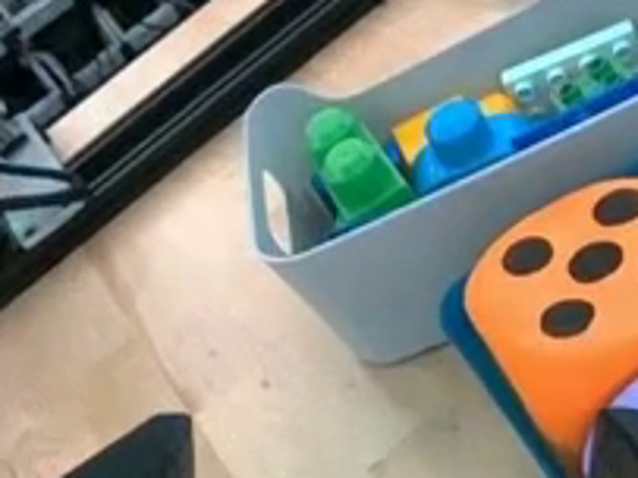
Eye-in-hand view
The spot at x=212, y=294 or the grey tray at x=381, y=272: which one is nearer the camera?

The grey tray at x=381, y=272

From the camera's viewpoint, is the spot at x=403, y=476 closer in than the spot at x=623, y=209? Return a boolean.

False

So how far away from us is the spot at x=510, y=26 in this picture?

Roughly 49.5 cm

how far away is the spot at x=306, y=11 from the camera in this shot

Roughly 70.2 cm

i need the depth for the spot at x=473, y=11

Roughly 62.5 cm

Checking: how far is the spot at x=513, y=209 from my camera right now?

Roughly 39.0 cm

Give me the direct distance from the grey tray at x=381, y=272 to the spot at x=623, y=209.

Roughly 10.8 cm

